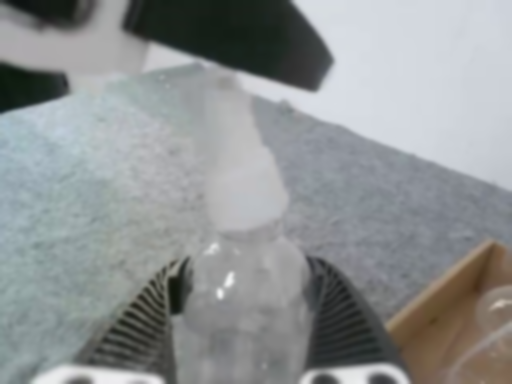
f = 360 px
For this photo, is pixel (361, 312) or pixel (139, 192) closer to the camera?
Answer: pixel (361, 312)
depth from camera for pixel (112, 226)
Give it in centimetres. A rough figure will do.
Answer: approx. 35 centimeters
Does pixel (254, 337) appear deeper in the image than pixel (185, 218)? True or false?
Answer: false
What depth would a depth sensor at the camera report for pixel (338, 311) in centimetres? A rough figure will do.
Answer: approx. 10 centimeters
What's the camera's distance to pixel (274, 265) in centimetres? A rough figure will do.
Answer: approx. 11 centimeters
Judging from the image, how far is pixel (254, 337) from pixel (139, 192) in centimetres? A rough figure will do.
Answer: approx. 32 centimeters
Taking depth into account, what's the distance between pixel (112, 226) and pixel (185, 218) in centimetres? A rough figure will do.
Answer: approx. 7 centimeters
